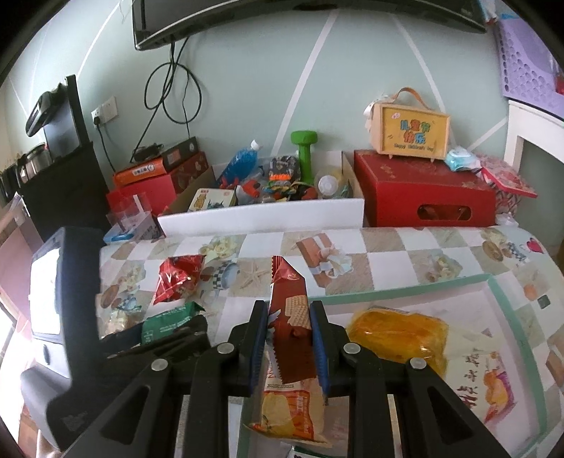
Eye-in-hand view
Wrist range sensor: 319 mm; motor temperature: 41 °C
Operator: the point at (x=243, y=163) vs the yellow gift box at (x=411, y=133), which is further away
Robot: the point at (x=243, y=163)
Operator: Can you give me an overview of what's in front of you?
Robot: I see a table covered with a patterned patchwork cloth, with a green-edged container of packaged items at the front and my black gripper reaching in. Behind it are a box of assorted things, a red box with a yellow handled box on top, and a pale green wall with a dark screen mounted high up. Black appliances stand over on the left.
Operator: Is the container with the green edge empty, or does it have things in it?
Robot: It has things in it
Operator: What is the depth separation between the tall red-brown biscuit pack at (x=291, y=319) and point (x=191, y=287), the farther of the two in cm?
Robot: about 15.4 centimetres
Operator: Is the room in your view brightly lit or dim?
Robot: Brightly lit
Operator: distance from camera to the green dumbbell at (x=305, y=154) in cm?
Robot: about 57.8 centimetres
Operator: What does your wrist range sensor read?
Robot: 319 mm
